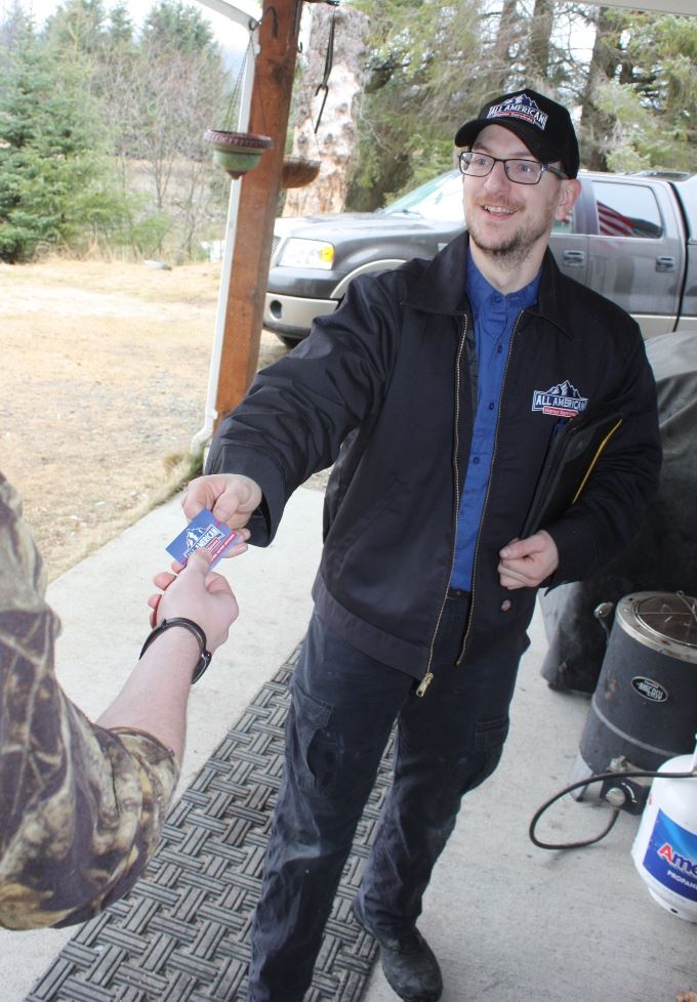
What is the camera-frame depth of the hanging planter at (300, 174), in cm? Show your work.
Opposite edges: (281, 174), (318, 174)
True span parallel to the image plane ≈ 20.8 cm
Span in the image = 318 - 281 = 37 px
Focal length ≈ 900 px
Depth = focal length × true span / span in the image = 900 × 20.8 / 37 = 505.9 cm
